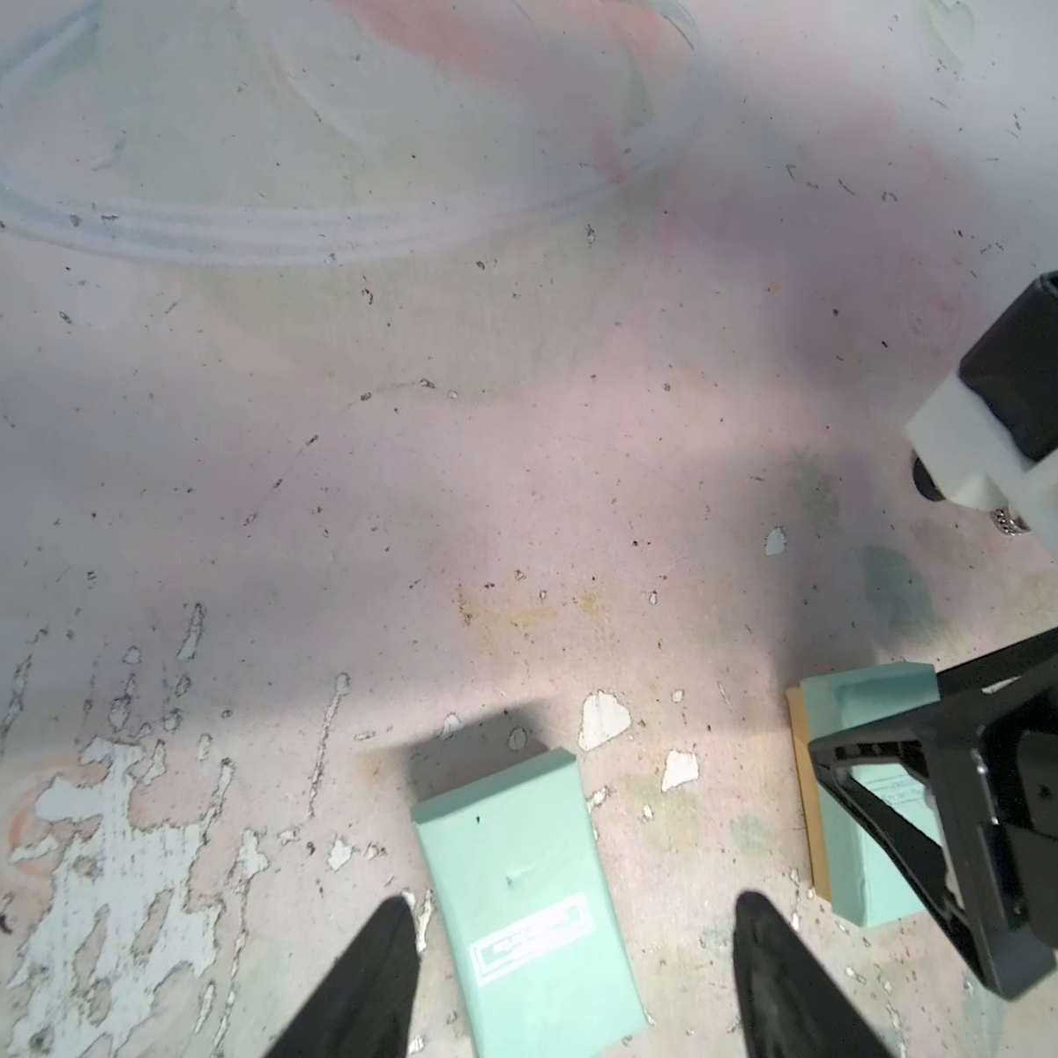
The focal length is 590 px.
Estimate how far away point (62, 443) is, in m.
0.170
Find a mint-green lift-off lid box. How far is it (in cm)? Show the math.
Location: (506, 831)
Endpoints: (449, 937), (609, 893)
Span in pixels = sqrt((609 - 449)^2 + (937 - 893)^2) = 166 px
Real span ≈ 4.7 cm
Distance from the camera = focal length * real span / span in pixels = 590 * 4.7 / 166 = 16.7 cm
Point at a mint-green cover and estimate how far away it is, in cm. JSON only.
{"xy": [847, 699], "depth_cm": 21.0}
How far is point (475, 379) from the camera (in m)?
0.210
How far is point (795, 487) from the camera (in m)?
0.248
